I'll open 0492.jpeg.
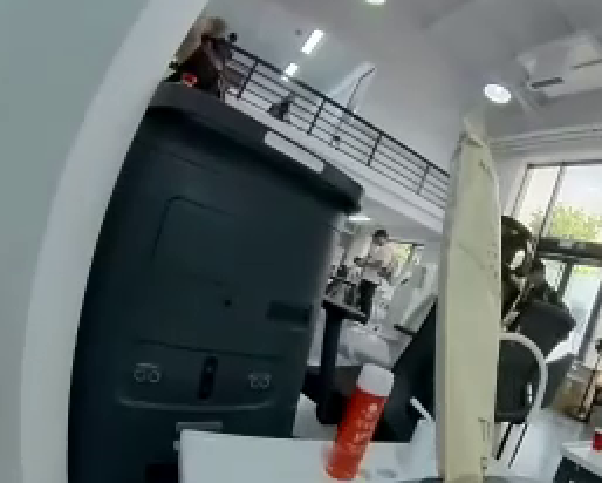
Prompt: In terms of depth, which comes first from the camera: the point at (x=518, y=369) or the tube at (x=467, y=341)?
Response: the tube at (x=467, y=341)

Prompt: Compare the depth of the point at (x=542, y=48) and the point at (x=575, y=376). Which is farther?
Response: the point at (x=542, y=48)

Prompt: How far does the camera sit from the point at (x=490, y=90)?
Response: around 5.05 meters

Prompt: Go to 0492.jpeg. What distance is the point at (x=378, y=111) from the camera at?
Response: around 5.86 meters

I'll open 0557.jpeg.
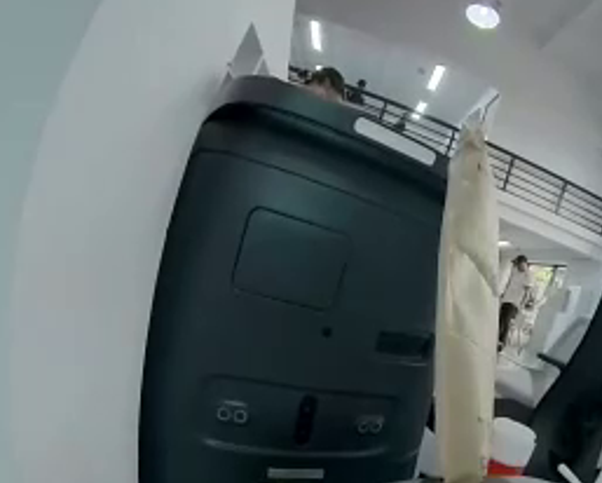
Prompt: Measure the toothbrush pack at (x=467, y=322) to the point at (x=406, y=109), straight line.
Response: around 6.00 meters

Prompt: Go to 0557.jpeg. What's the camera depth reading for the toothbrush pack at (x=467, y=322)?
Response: around 0.09 meters

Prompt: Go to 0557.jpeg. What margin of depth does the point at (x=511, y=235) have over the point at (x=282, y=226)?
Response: around 4.49 meters

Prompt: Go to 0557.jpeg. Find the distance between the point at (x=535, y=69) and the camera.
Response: around 4.61 meters

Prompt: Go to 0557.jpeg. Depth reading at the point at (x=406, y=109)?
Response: around 5.49 meters

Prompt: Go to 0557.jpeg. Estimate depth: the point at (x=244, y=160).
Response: around 0.54 meters

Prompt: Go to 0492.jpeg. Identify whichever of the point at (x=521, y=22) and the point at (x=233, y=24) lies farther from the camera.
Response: the point at (x=233, y=24)

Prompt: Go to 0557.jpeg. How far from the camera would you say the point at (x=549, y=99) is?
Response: around 4.69 meters

